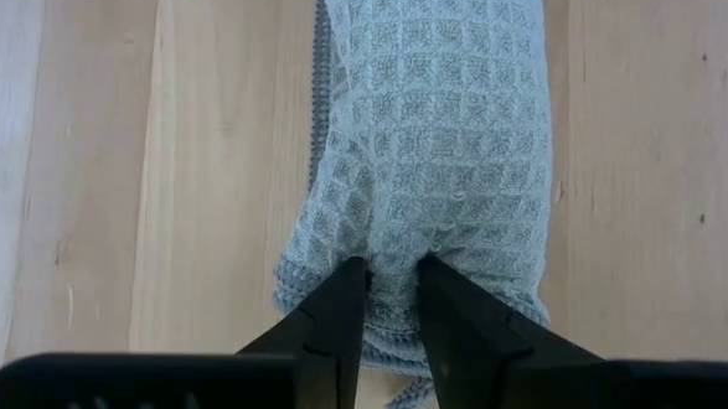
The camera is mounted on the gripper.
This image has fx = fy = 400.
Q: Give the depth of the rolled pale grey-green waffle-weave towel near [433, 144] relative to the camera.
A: Estimated at 0.093 meters.
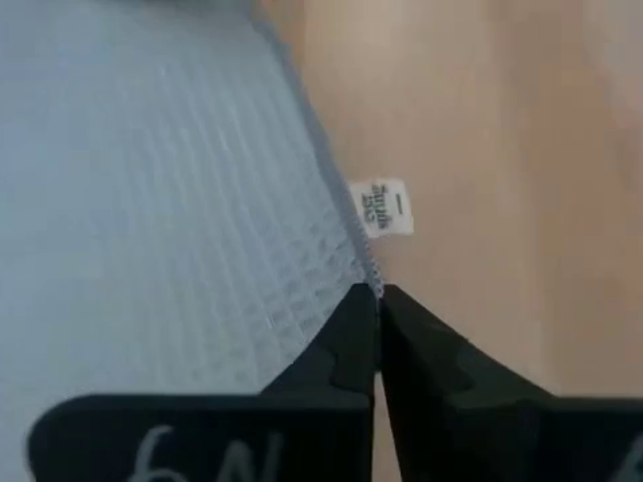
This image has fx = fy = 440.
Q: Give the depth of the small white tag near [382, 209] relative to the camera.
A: Estimated at 0.172 meters.
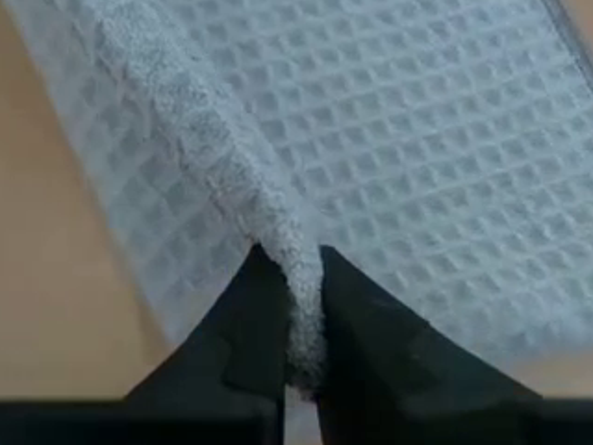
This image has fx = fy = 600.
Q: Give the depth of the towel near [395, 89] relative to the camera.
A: Estimated at 0.160 meters.
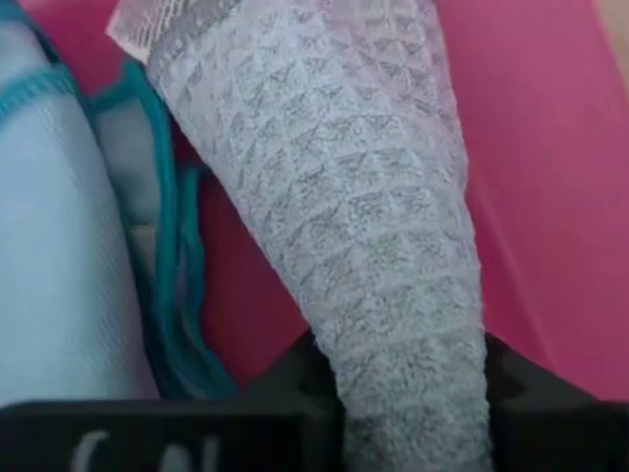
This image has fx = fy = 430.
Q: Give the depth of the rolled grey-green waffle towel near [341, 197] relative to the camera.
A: Estimated at 0.075 meters.
